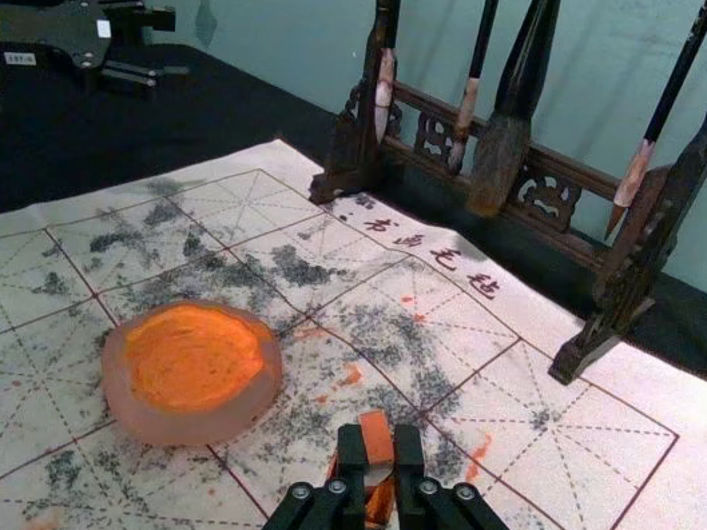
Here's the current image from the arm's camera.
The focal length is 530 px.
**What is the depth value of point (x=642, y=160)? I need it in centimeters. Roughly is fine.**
Around 27 centimeters.

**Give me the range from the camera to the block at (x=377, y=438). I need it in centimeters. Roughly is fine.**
That's 15 centimeters.

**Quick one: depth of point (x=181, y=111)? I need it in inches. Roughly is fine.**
Its depth is about 24 inches.

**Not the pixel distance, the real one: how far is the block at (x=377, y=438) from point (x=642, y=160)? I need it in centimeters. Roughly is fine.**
Roughly 21 centimeters in a straight line.

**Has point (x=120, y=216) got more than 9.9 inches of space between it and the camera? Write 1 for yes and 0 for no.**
1

